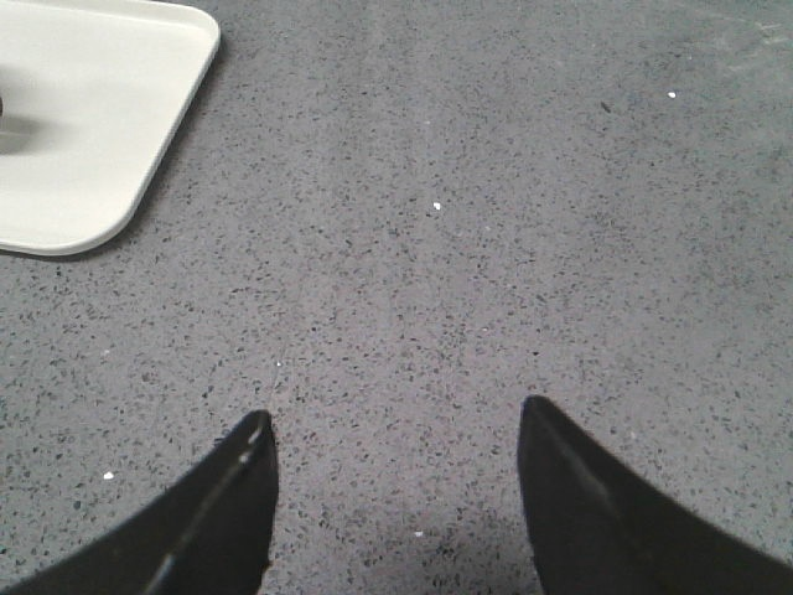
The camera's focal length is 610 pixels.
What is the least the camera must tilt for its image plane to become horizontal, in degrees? About 36 degrees.
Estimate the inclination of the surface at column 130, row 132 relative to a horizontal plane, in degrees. About 0 degrees.
